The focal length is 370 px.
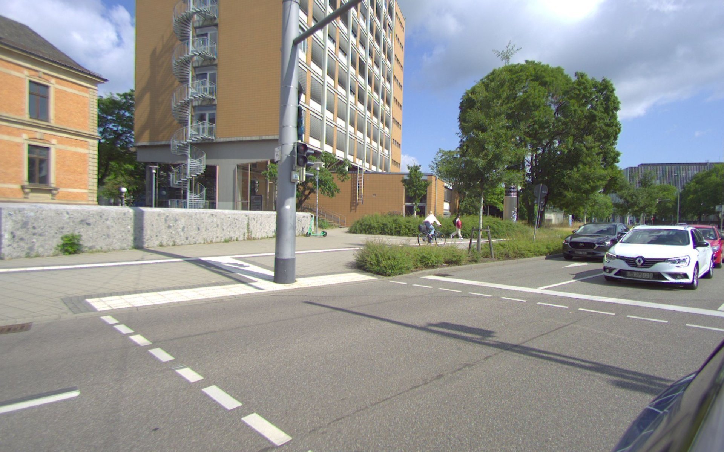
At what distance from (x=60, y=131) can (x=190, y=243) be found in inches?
772

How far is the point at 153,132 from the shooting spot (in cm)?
3728

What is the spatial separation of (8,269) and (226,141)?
2765cm

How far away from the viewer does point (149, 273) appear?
29.2ft

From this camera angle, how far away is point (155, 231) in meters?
13.6

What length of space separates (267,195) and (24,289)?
31227 millimetres

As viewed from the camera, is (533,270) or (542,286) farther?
(533,270)

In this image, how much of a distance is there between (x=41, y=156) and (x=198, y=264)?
23687 millimetres

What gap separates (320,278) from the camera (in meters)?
9.13

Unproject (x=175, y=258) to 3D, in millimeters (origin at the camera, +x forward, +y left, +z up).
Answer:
(11142, 5415, -1043)

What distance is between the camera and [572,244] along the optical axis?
583 inches

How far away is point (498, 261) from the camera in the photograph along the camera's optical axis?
42.6 feet

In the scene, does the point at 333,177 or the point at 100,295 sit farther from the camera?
the point at 333,177

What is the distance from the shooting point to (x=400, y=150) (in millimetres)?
71753

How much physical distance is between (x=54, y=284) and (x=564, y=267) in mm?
13686

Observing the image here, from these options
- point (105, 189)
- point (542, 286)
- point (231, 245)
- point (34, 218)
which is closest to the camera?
point (542, 286)

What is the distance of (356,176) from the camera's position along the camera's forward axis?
34810mm

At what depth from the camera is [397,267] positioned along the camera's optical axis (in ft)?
33.5

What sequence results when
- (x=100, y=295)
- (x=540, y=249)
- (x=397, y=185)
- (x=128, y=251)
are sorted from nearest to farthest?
(x=100, y=295)
(x=128, y=251)
(x=540, y=249)
(x=397, y=185)

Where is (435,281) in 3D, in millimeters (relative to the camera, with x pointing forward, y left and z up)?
(9129, -1910, -1419)

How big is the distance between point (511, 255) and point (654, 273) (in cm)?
587

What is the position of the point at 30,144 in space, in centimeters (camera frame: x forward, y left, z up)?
(2483, 2169, 492)

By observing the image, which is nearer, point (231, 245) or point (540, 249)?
point (231, 245)
